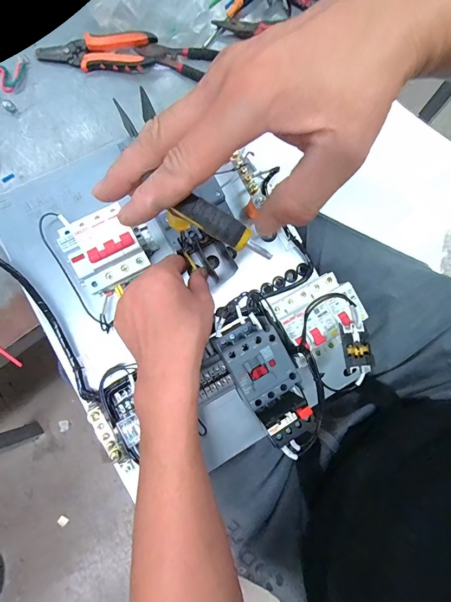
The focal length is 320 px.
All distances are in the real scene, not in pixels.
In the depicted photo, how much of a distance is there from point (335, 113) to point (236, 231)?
0.078 meters

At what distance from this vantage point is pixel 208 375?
13.75 inches

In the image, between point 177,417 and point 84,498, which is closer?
point 177,417

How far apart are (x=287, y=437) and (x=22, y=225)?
0.374 meters

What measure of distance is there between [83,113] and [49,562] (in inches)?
42.92

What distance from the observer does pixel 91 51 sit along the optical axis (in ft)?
1.513

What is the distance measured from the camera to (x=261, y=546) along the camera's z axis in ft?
1.212

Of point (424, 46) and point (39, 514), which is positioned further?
point (39, 514)

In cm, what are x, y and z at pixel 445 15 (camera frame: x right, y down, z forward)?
(10.1, -13.0, 14.9)

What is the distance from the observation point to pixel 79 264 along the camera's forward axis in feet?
1.087

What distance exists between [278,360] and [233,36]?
0.473 meters

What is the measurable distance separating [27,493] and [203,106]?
110.8 cm

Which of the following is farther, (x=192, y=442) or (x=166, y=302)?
(x=166, y=302)

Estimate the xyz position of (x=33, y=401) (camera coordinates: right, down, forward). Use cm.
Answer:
(-55.7, 29.1, 94.3)

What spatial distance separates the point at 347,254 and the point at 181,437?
0.312m

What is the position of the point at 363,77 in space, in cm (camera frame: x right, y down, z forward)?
(6.3, -10.2, 14.8)

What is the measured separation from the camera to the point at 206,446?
15.32 inches

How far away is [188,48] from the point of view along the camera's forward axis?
457 mm

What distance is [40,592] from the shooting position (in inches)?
33.80

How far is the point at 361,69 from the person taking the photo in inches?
5.82

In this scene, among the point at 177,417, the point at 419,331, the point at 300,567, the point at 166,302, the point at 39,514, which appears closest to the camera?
the point at 177,417

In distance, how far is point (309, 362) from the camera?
31.2 cm

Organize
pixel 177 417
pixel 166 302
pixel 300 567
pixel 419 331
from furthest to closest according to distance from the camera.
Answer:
pixel 419 331 > pixel 300 567 > pixel 166 302 > pixel 177 417
